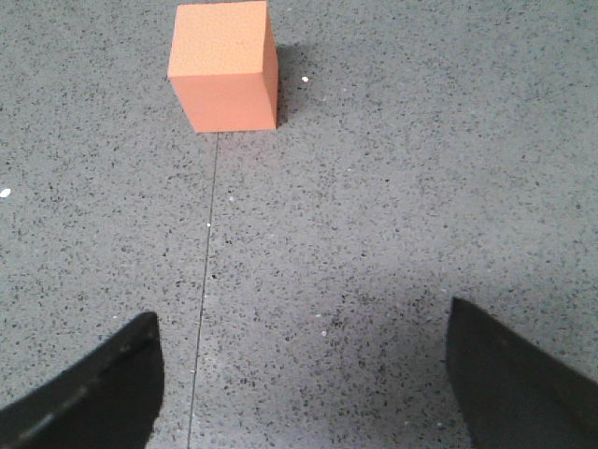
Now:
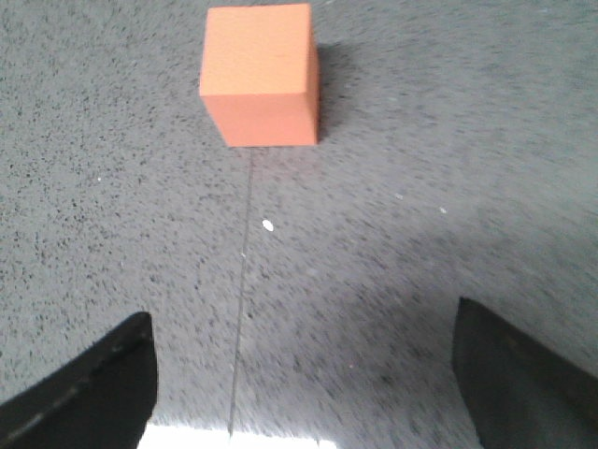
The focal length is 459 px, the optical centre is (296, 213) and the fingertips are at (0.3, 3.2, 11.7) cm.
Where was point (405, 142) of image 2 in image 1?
[354, 125]
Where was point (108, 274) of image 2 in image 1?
[81, 246]
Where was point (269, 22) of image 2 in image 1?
[231, 16]
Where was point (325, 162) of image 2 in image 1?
[284, 143]
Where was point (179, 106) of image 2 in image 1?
[151, 99]
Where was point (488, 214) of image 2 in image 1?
[427, 182]
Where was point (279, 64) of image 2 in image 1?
[240, 49]
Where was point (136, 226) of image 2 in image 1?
[109, 204]
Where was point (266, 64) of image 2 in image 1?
[228, 49]
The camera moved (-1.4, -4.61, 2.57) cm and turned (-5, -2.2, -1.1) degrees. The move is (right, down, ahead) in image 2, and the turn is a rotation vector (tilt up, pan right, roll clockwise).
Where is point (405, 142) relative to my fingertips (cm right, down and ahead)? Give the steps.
In image 1: (354, 125)
Lens distortion: small
Without the rotation = (354, 125) rotated by (5, 2.2, 1.1) degrees = (376, 83)
Disparity in y = 83 - 142 = -59 px
Pixels from centre = 83 - 213 = -130 px
Depth = (focal length * move down - pixels from centre * move ahead) / disparity = (459 * (-4.61) - (-130) * 2.57) / (-59) = (-2115.99 - (-334.1)) / (-59) = -1781.89 / (-59) = 30.2 cm
Right of the camera = (x - centre x) * depth / focal length = (405 - 296) * 30.2 / 459 = 7.2 cm
Down from the camera = (y - centre y) * depth / focal length = (142 - 213) * 30.2 / 459 = -4.7 cm
Offset = (right, down, depth) - fingertips = (7.2, -4.7, 30.2) - (0.3, 3.2, 11.7) = (6.9, -7.9, 18.5) cm
Between the fingers? no
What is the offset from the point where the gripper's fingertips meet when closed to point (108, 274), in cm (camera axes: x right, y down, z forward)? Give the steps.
In image 1: (81, 246)
Lens distortion: small
Without the rotation = (81, 246) rotated by (5, 2.2, 1.1) degrees = (102, 202)
Disparity in y = 202 - 274 = -72 px
Pixels from centre = 202 - 213 = -11 px
Depth = (focal length * move down - pixels from centre * move ahead) / disparity = (459 * (-4.61) - (-11) * 2.57) / (-72) = (-2115.99 - (-28.27)) / (-72) = -2087.72 / (-72) = 29.0 cm
Right of the camera: about -11.7 cm
Down from the camera: about 3.8 cm
Offset = (right, down, depth) - fingertips = (-11.7, 3.8, 29.0) - (0.3, 3.2, 11.7) = (-12.0, 0.6, 17.3) cm
Between the fingers? no
